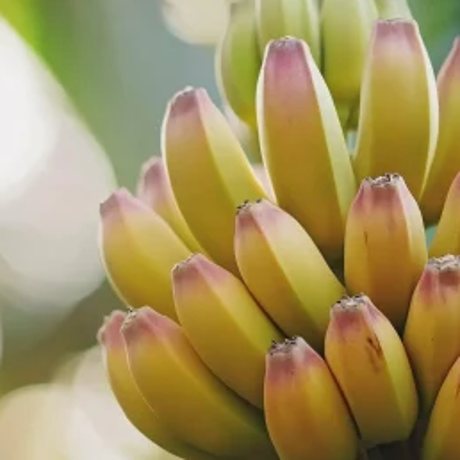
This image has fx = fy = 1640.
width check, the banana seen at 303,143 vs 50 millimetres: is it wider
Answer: No
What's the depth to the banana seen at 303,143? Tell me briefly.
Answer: The distance between the lens and the banana seen at 303,143 is 0.58 metres.
